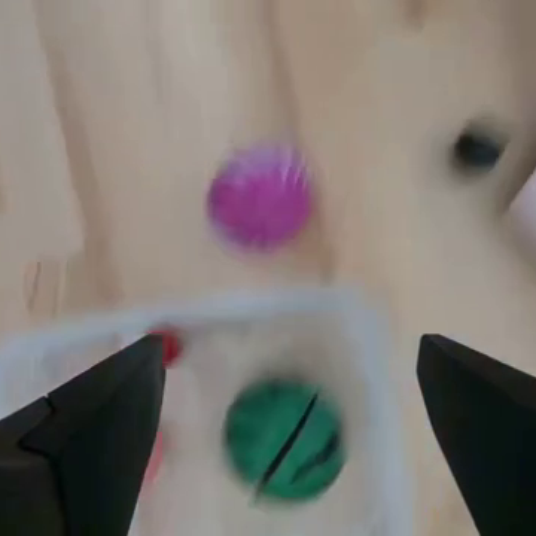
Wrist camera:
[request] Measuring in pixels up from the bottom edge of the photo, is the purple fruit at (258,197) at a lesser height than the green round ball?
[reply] no
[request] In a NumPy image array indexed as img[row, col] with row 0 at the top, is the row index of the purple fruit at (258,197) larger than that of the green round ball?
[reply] no
